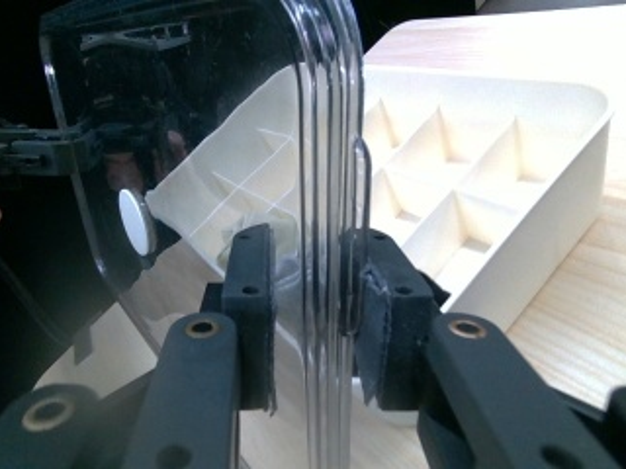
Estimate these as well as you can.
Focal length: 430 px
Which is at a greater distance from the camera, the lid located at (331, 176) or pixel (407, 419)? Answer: Pixel (407, 419), by depth.
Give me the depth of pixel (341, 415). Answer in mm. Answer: 97 mm.
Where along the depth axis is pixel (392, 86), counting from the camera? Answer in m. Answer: Around 0.330 m.
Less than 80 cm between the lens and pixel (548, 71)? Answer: Yes.
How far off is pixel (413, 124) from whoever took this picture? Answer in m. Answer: I'd say 0.341 m.
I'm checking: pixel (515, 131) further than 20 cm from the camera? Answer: Yes.
